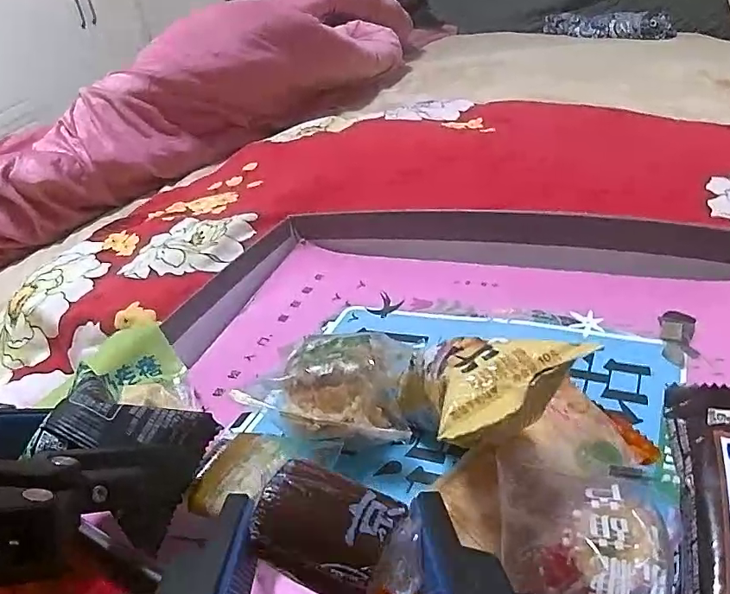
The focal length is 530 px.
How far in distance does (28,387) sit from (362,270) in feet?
0.762

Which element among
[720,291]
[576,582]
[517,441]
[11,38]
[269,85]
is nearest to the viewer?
[576,582]

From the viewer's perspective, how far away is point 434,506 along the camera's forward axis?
0.104 m

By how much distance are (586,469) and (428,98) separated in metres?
0.739

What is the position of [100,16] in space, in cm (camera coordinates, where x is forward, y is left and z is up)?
(231.4, 136.7, 156.4)

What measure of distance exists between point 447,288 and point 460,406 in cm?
16.7

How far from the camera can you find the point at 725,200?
1.003 ft

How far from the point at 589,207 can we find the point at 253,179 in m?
0.322

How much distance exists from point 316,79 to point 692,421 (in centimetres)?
83.0

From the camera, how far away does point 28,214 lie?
2.073ft

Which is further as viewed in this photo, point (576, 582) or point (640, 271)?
point (640, 271)

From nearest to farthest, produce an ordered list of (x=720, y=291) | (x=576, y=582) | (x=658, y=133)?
(x=576, y=582), (x=720, y=291), (x=658, y=133)

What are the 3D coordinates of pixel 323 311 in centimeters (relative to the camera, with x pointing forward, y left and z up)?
(27.9, 2.2, -0.8)

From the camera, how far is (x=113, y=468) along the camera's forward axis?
0.133 metres

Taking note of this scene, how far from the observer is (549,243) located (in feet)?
0.869

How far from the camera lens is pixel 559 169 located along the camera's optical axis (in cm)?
39.1

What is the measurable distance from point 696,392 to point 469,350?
2.65 inches

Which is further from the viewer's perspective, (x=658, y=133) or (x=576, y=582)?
(x=658, y=133)

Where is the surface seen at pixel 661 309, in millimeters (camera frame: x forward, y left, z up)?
(216, -135, -2)

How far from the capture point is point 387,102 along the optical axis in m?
0.803

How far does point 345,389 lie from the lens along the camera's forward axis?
0.181 meters

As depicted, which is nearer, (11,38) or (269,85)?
(269,85)

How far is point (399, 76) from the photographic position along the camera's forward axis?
1.049 metres
